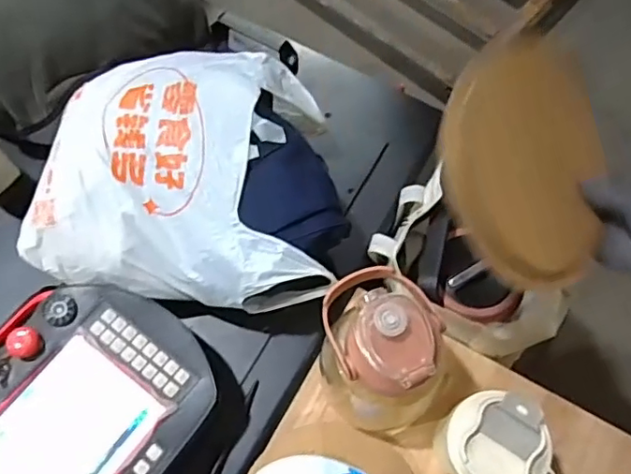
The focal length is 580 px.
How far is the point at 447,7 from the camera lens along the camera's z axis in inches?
60.74

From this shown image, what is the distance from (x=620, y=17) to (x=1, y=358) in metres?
1.724

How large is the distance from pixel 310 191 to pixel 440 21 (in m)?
1.134

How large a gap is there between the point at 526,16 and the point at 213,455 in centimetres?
130.2

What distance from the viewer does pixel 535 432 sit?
50.3cm

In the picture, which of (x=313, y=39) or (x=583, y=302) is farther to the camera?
(x=313, y=39)

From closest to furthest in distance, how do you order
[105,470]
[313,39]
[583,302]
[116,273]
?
[105,470] → [116,273] → [583,302] → [313,39]

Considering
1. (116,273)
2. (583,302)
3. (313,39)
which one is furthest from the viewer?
(313,39)

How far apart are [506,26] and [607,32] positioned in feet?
1.291

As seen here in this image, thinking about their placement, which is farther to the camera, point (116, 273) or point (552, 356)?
point (552, 356)

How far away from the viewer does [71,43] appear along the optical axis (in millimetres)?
678

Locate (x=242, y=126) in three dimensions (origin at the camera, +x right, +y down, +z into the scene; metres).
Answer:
(-0.075, -0.114, 0.597)

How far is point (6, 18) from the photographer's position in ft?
2.122

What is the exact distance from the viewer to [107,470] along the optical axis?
21.68 inches

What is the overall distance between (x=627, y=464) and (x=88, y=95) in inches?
28.69

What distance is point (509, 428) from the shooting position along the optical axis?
50.6cm

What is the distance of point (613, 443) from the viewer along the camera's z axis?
64.2 cm

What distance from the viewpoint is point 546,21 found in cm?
162.7

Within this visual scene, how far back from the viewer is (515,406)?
19.92 inches

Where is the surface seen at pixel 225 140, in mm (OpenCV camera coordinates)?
(-94, -100, 598)

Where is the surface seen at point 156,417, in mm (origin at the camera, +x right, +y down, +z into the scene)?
(-158, 179, 572)

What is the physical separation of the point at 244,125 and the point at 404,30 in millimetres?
1109

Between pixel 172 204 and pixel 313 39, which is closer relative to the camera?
pixel 172 204
